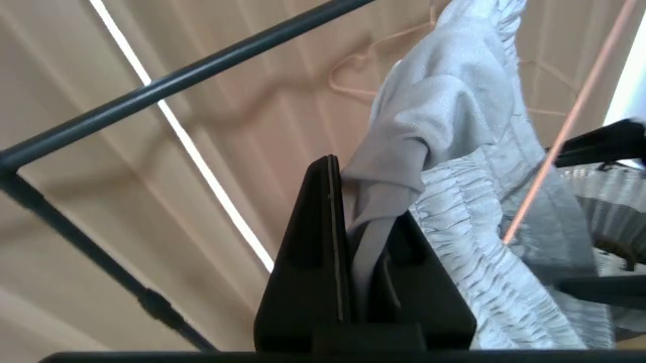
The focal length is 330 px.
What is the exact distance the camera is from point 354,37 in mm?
658

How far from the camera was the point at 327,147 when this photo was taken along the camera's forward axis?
0.776 metres
